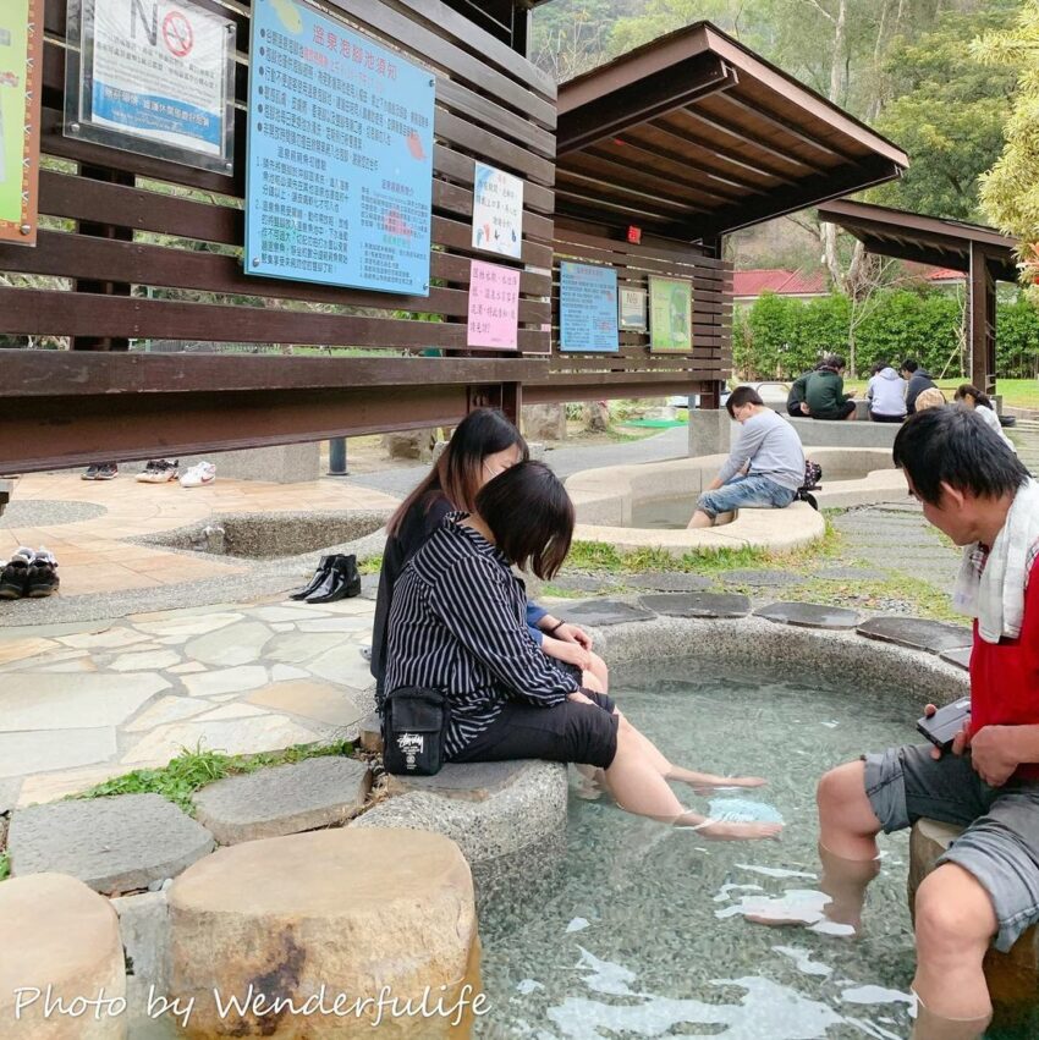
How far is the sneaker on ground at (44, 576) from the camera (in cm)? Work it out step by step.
Edge pixels: (46, 550), (40, 598)
Real span ≈ 29.3 cm
Apparent span = sqrt((46 - 40)^2 + (598 - 550)^2) = 48 px
Focal length ≈ 990 px
Distance from the camera = focal length * real span / apparent span = 990 * 29.3 / 48 = 604.3 cm
